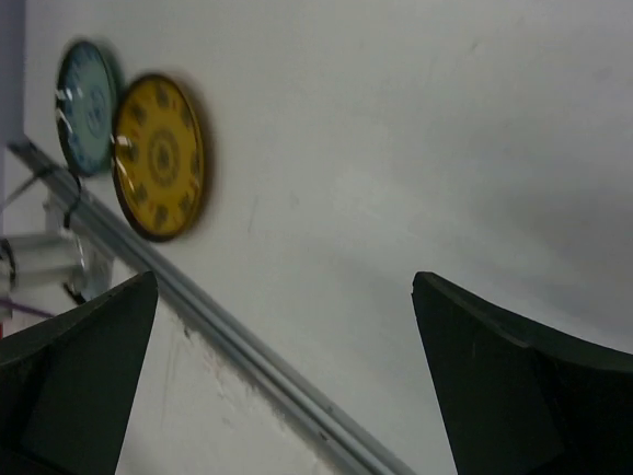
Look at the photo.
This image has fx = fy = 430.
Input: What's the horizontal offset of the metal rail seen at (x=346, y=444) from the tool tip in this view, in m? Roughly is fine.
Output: 0.04m right or so.
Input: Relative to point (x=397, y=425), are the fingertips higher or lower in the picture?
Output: In the picture, the fingertips appear higher than point (x=397, y=425).
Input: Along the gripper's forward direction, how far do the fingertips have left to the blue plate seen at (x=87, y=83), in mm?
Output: The blue plate seen at (x=87, y=83): 347mm.
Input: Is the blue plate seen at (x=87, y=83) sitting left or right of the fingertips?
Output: Looks like left.
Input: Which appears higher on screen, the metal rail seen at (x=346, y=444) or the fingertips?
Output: The fingertips are higher in the picture.
